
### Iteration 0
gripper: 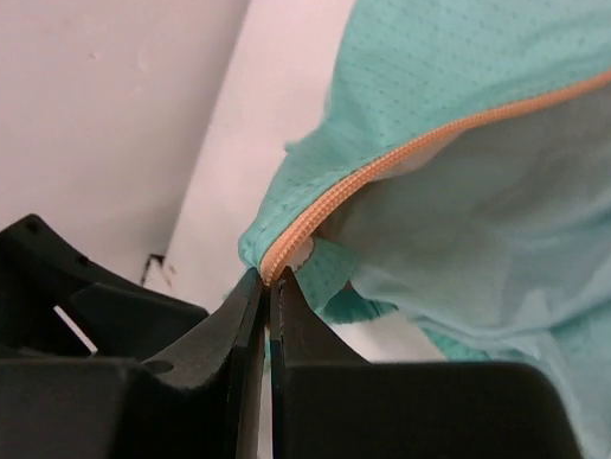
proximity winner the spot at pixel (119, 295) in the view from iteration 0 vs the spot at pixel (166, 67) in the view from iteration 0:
the spot at pixel (119, 295) in the view from iteration 0

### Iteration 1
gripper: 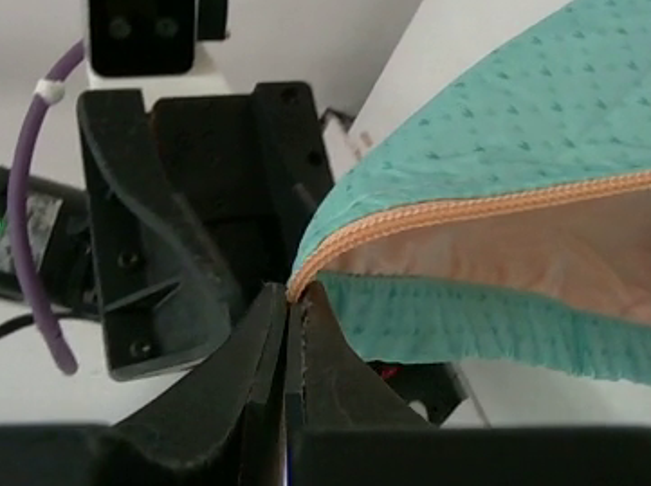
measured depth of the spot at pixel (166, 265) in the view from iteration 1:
0.23 m

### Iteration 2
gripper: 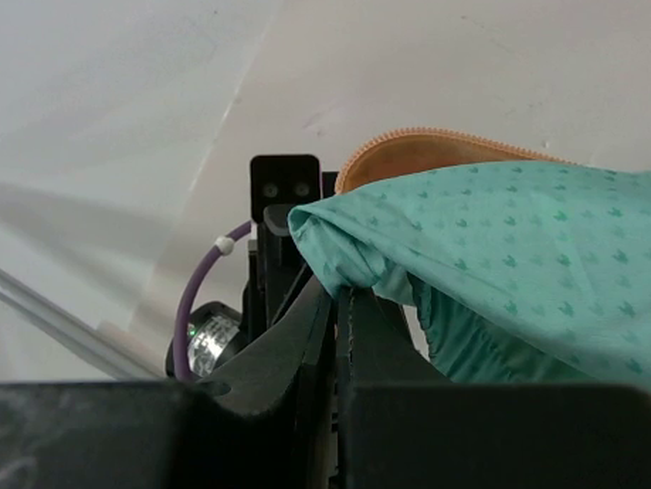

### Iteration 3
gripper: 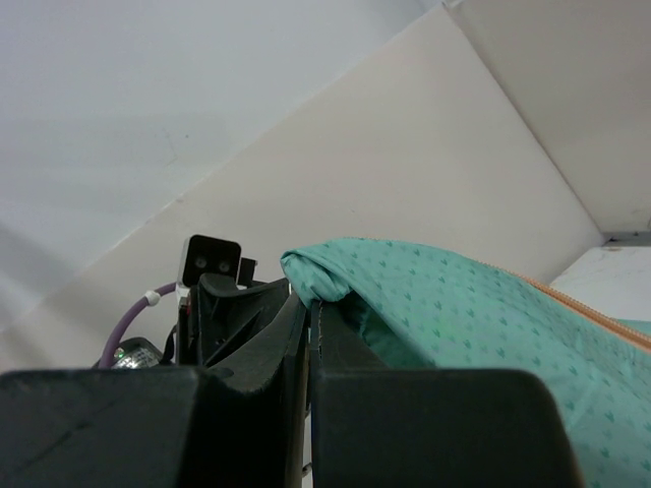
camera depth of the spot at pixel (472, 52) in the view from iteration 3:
0.77 m
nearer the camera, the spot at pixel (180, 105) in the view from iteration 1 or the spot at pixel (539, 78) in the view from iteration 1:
the spot at pixel (539, 78) in the view from iteration 1
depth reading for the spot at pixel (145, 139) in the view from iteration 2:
0.82 m
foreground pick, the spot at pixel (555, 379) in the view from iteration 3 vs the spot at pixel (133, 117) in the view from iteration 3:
the spot at pixel (555, 379) in the view from iteration 3
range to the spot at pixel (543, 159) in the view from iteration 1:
0.14 m
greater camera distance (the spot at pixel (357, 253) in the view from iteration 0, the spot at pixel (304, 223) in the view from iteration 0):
the spot at pixel (357, 253) in the view from iteration 0
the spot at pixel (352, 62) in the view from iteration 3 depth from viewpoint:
0.77 m
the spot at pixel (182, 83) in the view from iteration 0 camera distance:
0.67 m
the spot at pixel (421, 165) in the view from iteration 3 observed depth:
0.76 m
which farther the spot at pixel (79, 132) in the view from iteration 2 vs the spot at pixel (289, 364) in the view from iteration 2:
the spot at pixel (79, 132) in the view from iteration 2
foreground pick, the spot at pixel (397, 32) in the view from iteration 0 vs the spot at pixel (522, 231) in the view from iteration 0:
the spot at pixel (522, 231) in the view from iteration 0
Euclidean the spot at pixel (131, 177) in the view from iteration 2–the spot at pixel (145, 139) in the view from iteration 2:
0.06 m
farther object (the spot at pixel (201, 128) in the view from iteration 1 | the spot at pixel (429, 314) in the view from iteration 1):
the spot at pixel (201, 128) in the view from iteration 1
